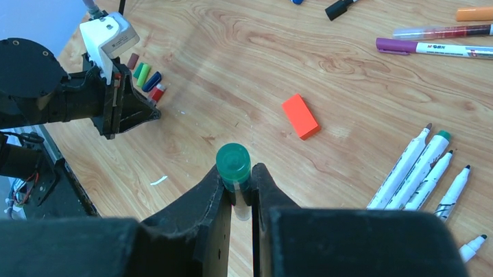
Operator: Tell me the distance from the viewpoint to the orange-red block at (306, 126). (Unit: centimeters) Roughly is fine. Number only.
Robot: 32
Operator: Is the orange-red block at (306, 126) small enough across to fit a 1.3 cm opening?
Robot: No.
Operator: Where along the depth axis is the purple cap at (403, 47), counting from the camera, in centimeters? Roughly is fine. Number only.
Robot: 30
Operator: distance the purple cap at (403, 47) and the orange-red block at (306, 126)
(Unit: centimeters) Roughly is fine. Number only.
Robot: 13
